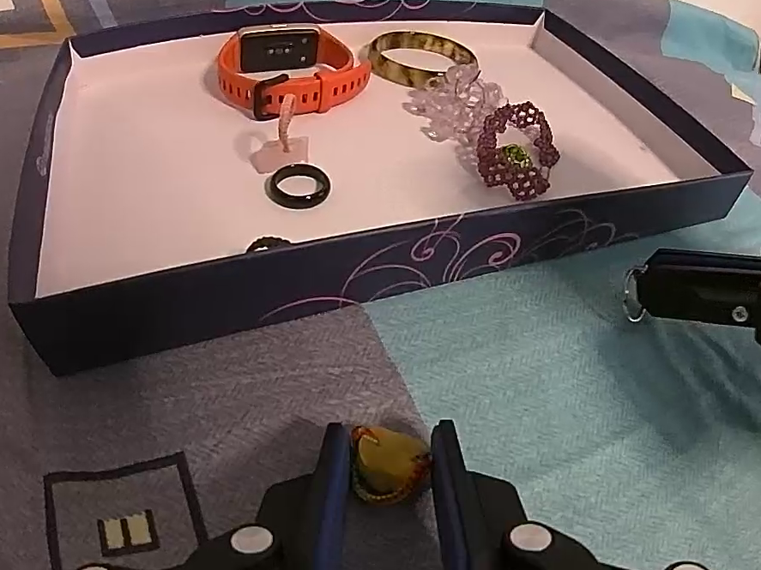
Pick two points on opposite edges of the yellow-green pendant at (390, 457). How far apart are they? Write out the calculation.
Real size ≈ 1.8 cm
Edge pixels: (390, 429), (390, 504)
Apparent size = 504 - 429 = 75 px
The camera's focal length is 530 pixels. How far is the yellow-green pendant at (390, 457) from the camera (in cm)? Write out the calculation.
Distance from the camera = focal length × real size / apparent size = 530 × 1.8 / 75 = 12.7 cm
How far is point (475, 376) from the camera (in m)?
0.150
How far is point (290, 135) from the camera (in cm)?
21.1
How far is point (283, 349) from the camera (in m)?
0.147
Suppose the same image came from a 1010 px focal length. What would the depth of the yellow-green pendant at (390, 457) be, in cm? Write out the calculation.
Distance from the camera = focal length × real size / apparent size = 1010 × 1.8 / 75 = 24.2 cm
